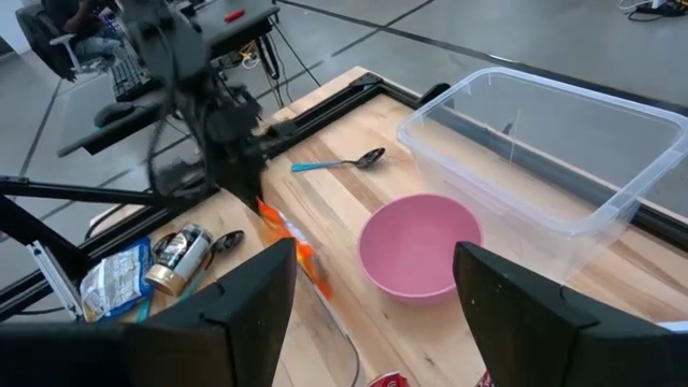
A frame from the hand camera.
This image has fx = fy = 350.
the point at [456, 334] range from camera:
40.1 cm.
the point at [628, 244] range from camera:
41.2 cm.
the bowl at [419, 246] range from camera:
48.0 cm.
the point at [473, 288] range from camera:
9.3 cm.
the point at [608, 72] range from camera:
206.7 cm.
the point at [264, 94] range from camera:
313.0 cm.
